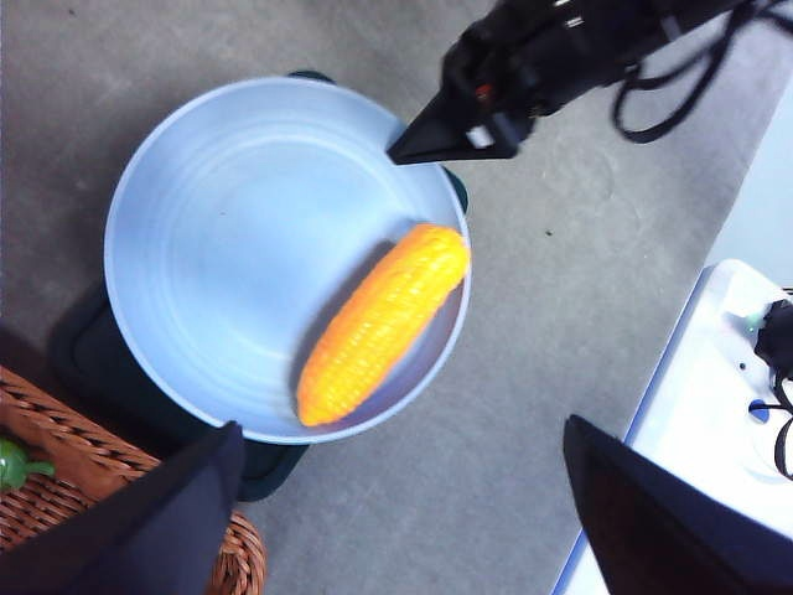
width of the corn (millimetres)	50
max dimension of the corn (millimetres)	153
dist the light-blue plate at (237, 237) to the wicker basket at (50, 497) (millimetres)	184
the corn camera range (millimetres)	340
